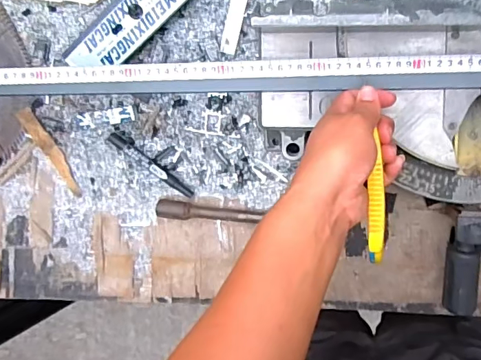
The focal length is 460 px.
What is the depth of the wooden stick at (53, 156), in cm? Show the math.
Opposite edges: (18, 111), (80, 194)
Actual size: about 14.1 cm
Apparent size = sqrt((80 - 18)^2 + (194 - 111)^2) = 104 px
Distance from the camera = focal length * actual size / apparent size = 460 * 14.1 / 104 = 62.4 cm
